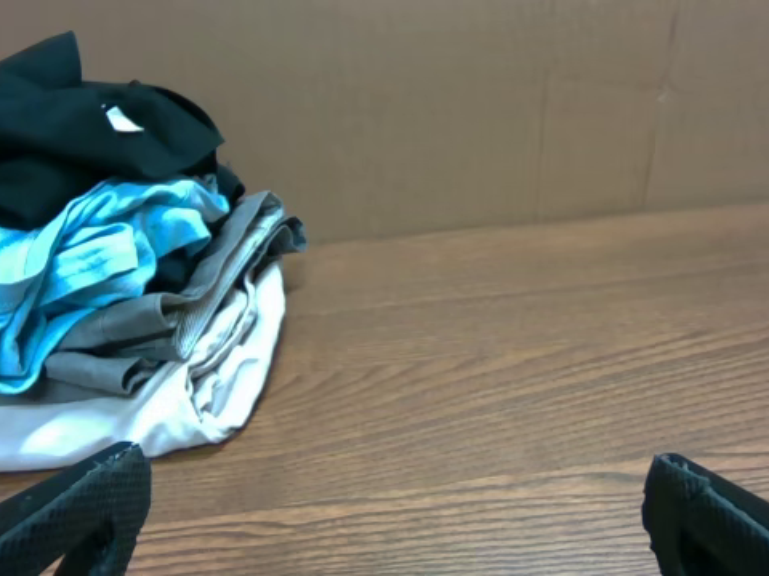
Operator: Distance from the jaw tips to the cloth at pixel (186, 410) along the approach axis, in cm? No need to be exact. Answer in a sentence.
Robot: The remaining forward travel before the fingers are even with the cloth at pixel (186, 410) is 19 cm.
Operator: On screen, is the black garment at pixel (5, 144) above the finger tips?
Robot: Yes.
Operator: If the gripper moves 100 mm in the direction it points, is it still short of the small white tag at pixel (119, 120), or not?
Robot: yes
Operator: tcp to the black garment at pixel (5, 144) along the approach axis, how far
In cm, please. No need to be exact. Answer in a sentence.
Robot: The remaining forward travel before the fingers are even with the black garment at pixel (5, 144) is 22 cm.
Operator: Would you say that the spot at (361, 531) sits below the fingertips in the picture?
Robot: Yes.
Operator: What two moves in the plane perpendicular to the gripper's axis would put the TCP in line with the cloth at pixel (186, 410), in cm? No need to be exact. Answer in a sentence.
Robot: The sideways and vertical offset from the gripper's axis to the cloth at pixel (186, 410) is 13 cm left and 14 cm down.
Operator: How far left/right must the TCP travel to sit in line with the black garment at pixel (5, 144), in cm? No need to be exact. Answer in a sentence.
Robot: The side offset from the fingertips to the black garment at pixel (5, 144) works out to 22 cm left.
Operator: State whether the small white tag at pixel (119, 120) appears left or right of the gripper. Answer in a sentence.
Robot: With the gripper as reference, the small white tag at pixel (119, 120) sits to the left.
